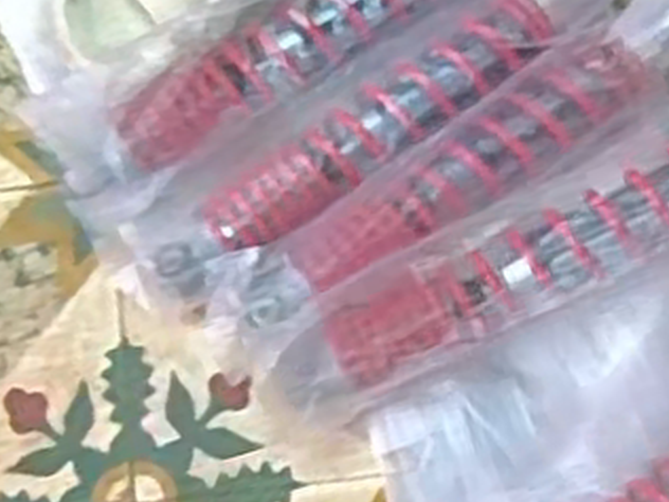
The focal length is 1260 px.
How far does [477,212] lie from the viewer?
28.49 inches

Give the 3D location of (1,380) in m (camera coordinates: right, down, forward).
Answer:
(-0.199, 0.077, 0.765)

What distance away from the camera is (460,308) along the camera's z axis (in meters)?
0.691

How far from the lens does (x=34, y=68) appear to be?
2.629 ft

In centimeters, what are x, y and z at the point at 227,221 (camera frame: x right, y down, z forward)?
(-6.3, -1.7, 74.0)

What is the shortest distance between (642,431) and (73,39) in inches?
16.27

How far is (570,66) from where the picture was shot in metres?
0.746

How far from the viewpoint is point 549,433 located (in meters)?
0.743

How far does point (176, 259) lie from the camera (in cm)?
73.9

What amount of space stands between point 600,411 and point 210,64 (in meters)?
0.307

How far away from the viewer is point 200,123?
2.482 feet

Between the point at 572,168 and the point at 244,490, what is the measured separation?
274 millimetres

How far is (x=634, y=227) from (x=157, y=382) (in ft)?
0.961

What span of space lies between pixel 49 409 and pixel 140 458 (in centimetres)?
6.2

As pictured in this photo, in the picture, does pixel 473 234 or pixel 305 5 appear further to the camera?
pixel 305 5

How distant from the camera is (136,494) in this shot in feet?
2.457

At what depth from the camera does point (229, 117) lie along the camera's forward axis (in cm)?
74.5

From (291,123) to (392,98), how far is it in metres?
0.063

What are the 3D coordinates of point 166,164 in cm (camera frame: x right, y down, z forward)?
(-9.9, -5.1, 73.9)

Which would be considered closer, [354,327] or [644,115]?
[354,327]
